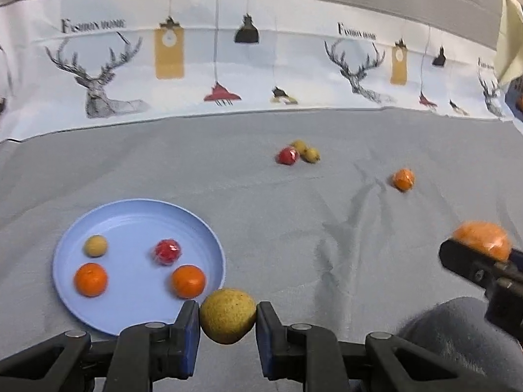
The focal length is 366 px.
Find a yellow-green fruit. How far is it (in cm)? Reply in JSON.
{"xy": [228, 315], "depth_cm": 13.4}
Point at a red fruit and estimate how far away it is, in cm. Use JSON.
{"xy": [167, 250], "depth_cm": 41.4}
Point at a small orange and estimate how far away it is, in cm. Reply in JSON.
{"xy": [403, 180], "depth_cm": 58.9}
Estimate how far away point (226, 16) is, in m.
0.675
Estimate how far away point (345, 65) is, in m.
0.815
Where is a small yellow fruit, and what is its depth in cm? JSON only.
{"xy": [95, 245], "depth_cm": 41.2}
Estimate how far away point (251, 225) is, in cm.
49.6
